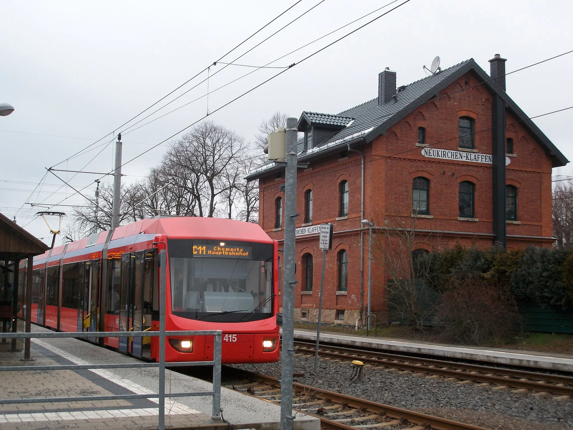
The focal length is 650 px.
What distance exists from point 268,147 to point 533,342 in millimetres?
16572

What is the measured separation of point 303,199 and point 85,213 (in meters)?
28.8

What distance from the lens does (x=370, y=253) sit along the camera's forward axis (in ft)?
93.0

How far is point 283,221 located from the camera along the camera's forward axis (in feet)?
122

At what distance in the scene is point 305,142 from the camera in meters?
36.4

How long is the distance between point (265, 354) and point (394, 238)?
17.1 meters

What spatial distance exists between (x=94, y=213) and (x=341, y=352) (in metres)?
42.7

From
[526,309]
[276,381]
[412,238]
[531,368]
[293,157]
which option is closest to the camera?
[293,157]

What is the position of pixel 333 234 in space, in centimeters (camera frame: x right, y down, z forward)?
(232, 96, 3170)

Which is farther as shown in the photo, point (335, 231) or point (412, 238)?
point (335, 231)

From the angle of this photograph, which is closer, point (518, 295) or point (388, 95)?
point (518, 295)

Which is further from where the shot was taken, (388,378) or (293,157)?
(388,378)

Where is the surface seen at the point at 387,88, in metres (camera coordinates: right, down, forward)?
(5.37, -6.78, 34.62)

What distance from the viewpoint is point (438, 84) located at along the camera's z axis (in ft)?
98.7

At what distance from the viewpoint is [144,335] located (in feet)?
23.1

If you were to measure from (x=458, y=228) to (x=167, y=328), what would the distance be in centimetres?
2181

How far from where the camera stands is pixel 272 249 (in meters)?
13.1

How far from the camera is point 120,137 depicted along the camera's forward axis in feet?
81.6

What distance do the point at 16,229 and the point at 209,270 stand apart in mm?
3763

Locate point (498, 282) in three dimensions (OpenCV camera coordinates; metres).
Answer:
(7.58, 2.42, 23.16)

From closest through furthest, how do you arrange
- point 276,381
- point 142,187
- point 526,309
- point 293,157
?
point 293,157
point 276,381
point 526,309
point 142,187

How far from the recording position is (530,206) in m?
32.7

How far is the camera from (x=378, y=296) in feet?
94.5
